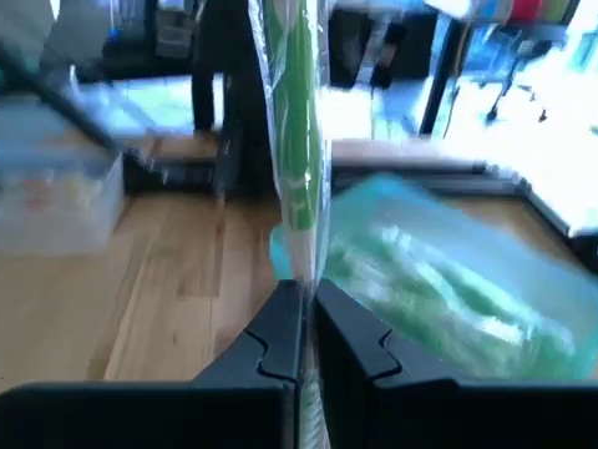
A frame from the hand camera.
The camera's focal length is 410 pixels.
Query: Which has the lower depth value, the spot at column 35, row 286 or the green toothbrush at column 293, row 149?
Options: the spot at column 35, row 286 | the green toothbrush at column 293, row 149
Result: the green toothbrush at column 293, row 149
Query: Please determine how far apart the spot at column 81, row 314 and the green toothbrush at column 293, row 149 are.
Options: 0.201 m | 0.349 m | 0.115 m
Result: 0.349 m
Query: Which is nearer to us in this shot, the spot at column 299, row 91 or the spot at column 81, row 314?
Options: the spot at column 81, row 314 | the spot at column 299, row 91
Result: the spot at column 299, row 91
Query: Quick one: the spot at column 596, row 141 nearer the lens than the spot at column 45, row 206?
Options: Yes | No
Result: No
